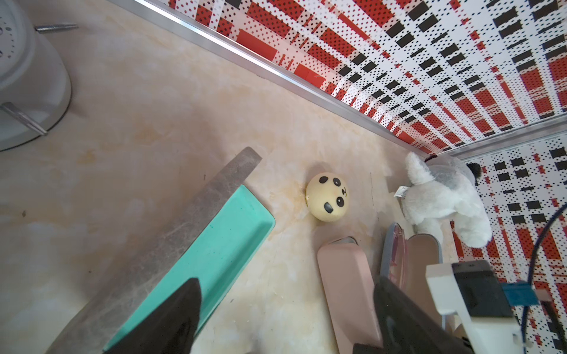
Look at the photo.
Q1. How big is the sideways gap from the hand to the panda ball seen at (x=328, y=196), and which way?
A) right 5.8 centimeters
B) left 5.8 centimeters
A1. A)

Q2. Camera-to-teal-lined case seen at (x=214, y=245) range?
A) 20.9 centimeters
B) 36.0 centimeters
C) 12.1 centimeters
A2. A)

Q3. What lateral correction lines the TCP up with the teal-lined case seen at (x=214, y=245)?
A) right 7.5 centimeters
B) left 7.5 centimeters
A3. B)

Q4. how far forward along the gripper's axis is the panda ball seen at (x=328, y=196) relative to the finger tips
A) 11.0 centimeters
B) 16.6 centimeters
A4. B)

